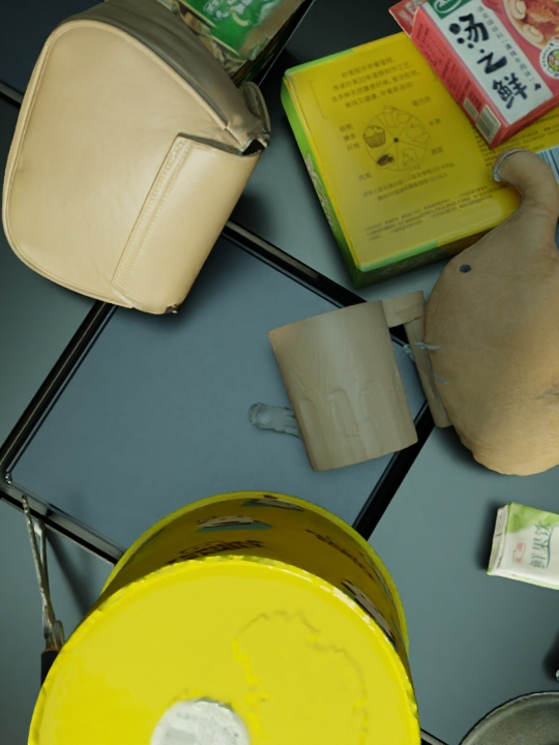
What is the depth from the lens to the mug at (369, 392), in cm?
67.8
